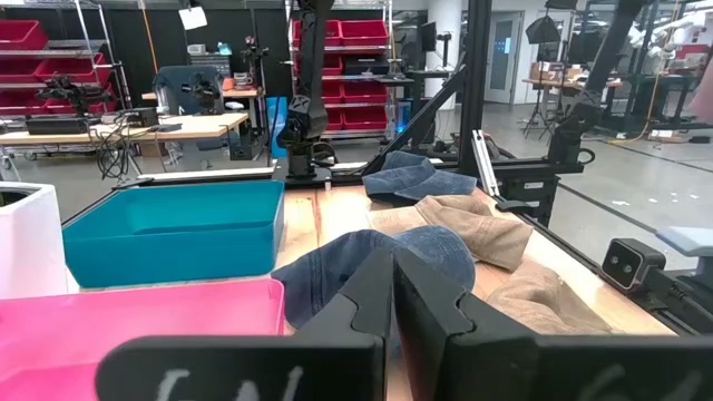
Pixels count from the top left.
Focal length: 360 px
Vertically, in the tool's frame, how far is it from the tool tip's line to the pink bin seen at (60, 330)?
156 mm down
How far should the hand move laterally to line up with the pink bin seen at (60, 330)?
273 mm to the left
